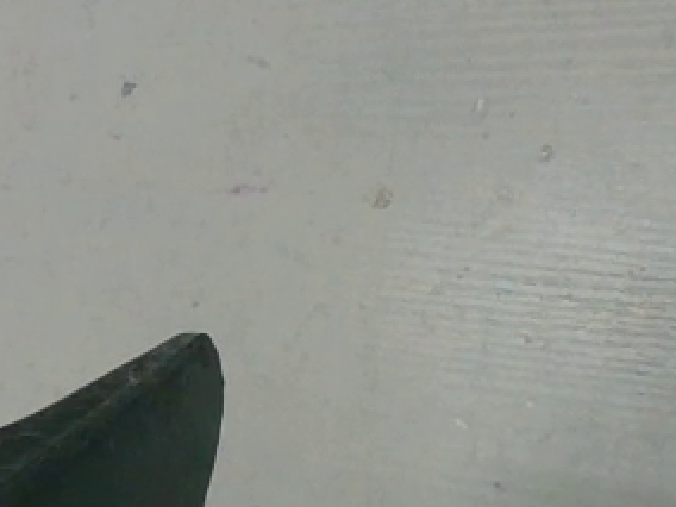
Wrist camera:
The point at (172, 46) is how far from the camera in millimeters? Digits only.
303

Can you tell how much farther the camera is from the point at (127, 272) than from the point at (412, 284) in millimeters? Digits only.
47

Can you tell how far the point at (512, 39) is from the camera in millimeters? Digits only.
247

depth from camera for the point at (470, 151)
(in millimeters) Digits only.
247

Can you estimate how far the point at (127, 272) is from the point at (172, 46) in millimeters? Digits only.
65

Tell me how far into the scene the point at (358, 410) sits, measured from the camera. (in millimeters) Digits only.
249

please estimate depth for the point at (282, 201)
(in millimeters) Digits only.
272

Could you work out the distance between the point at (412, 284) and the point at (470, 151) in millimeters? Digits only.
35

